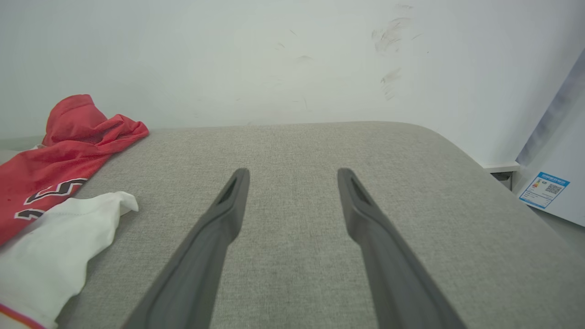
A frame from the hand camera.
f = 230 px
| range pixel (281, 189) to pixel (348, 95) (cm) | 41 |
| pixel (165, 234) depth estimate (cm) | 19 |
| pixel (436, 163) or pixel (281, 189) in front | pixel (281, 189) |
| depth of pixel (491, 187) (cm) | 25 |
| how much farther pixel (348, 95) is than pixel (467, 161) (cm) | 26 |
